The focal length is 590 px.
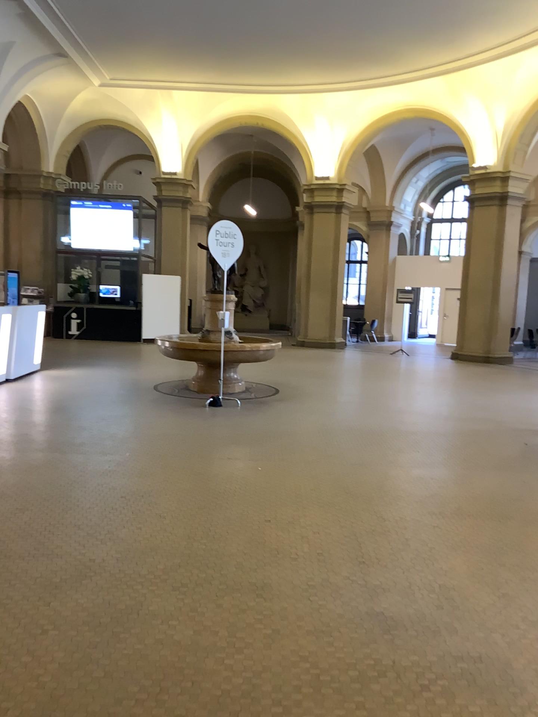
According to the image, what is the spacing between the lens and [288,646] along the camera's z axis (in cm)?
258

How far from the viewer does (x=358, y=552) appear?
3557 mm

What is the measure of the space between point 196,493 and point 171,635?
5.97 feet

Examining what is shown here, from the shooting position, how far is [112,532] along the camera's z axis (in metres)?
3.67

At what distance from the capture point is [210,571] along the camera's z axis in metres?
3.22

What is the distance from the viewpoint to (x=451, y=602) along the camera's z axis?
119 inches

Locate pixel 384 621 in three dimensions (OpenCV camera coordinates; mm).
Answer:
(549, 1284, 2812)

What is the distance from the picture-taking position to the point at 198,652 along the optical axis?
251 centimetres

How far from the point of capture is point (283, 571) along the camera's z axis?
10.7 feet

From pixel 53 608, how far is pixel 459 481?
3.31 meters

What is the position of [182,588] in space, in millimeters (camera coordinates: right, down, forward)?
(-437, 1211, 3029)

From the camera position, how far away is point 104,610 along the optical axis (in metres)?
2.79

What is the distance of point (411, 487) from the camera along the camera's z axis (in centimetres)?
470

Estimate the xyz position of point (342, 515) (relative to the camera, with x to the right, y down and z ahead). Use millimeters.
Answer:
(512, 1140, 4113)

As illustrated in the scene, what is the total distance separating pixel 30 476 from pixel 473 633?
11.0 feet
